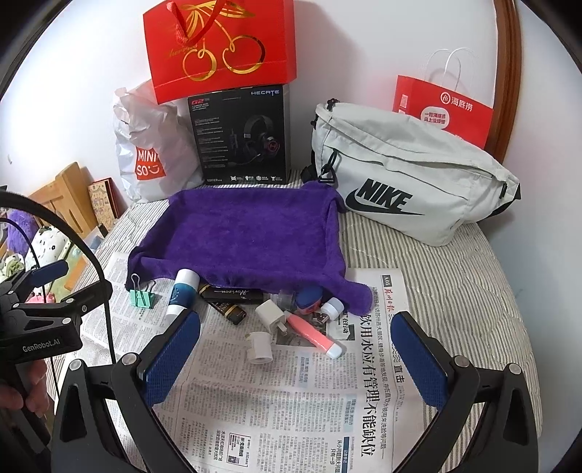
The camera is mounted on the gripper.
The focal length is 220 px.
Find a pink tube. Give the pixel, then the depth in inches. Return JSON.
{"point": [312, 333], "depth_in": 10}
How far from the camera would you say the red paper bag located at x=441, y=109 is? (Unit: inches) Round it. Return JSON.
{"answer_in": 13}
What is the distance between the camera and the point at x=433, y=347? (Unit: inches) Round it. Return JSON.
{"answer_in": 3}
